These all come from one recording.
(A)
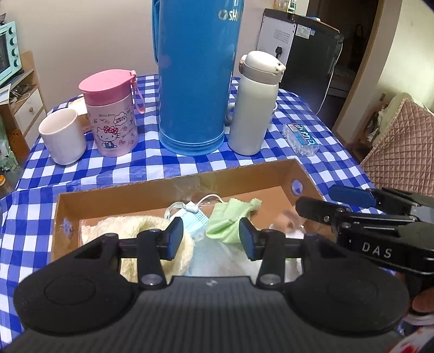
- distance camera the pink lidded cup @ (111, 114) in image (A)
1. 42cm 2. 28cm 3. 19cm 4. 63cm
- 2
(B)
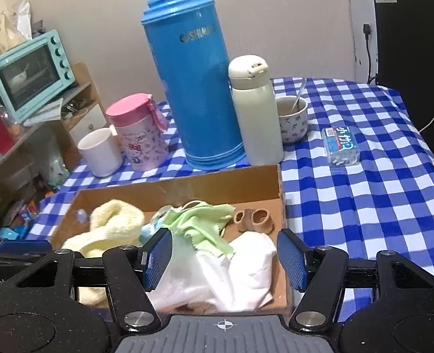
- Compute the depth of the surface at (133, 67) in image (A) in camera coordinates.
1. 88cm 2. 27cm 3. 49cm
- 1
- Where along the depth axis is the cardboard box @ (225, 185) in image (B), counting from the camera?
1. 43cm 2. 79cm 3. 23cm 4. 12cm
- 1
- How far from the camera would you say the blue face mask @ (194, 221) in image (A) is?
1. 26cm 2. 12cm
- 1
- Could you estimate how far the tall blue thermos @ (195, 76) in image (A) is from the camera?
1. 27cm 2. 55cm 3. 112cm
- 1
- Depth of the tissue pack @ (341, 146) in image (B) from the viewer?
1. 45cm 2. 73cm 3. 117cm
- 1
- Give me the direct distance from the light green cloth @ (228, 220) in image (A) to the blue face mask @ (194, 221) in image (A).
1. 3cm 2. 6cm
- 2
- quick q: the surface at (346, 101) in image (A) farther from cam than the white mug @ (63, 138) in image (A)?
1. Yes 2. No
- 1
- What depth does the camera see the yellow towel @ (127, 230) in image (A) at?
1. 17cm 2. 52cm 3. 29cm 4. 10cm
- 1
